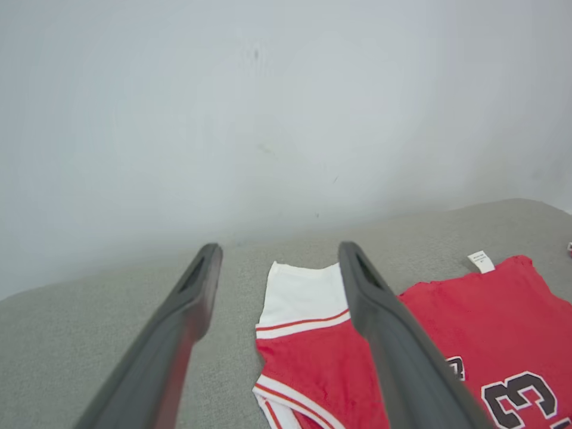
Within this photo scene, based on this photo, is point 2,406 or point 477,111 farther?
point 477,111

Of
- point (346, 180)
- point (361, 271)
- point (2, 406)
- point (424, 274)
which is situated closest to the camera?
point (361, 271)

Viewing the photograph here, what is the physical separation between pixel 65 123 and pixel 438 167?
2.541ft

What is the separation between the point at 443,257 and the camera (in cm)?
44.6

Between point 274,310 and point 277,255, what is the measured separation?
0.108 meters

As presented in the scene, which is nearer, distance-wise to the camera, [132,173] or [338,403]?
[338,403]

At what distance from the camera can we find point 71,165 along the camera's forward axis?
1.467ft

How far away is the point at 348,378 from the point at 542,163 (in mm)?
976

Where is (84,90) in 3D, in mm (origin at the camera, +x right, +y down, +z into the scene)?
(-291, -180, 399)

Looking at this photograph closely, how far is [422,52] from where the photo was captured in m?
0.551

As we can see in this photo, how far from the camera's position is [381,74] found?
546mm

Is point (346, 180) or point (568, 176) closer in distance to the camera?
point (346, 180)

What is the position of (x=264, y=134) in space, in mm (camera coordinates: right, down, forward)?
(-40, -145, 530)

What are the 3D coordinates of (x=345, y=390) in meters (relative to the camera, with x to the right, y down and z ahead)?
(0.053, 0.159, 0.270)

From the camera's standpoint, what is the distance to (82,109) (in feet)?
1.349

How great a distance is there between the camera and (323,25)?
46.6 cm

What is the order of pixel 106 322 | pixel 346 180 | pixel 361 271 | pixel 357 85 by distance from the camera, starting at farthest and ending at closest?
pixel 346 180
pixel 357 85
pixel 106 322
pixel 361 271

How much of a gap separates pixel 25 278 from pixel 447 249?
0.752m

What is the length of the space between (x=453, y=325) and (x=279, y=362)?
0.204 metres

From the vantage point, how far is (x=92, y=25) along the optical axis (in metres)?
0.364

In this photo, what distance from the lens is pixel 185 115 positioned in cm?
46.5

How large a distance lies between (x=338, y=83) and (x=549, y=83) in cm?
58.7

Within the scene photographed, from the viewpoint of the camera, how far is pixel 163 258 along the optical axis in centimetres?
60.3
